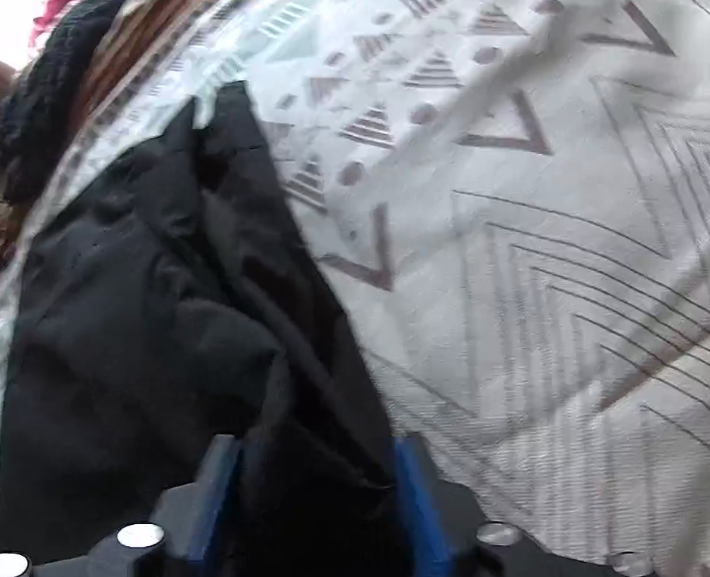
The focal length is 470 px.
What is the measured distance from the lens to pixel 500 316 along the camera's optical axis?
0.507ft

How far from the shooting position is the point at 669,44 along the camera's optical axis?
14.3 cm

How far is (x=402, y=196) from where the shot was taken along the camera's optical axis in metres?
0.208

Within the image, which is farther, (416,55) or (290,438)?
(416,55)

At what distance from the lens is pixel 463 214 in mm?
182

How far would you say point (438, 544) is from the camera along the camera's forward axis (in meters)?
0.070

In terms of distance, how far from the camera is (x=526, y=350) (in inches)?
5.64

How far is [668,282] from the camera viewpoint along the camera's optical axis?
118mm

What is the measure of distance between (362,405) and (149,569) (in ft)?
0.347

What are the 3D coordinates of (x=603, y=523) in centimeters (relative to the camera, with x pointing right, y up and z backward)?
(7.1, -6.3, -10.5)

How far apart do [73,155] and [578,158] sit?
0.725 m

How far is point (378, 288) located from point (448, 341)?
0.043m

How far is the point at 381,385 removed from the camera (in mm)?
172

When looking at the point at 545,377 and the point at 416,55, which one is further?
the point at 416,55

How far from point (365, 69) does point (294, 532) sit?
0.257 metres

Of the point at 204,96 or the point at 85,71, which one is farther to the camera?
the point at 85,71

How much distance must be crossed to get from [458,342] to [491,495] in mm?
54

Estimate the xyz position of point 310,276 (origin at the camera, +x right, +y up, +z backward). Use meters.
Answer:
(-0.020, 0.005, -0.208)

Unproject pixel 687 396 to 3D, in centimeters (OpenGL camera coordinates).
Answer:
(9.3, -2.7, -10.3)

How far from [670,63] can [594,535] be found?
173mm

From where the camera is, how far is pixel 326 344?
18.4cm

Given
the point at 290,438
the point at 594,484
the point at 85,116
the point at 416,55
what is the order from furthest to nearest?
1. the point at 85,116
2. the point at 416,55
3. the point at 290,438
4. the point at 594,484

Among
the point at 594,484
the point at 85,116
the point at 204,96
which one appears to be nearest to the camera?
the point at 594,484
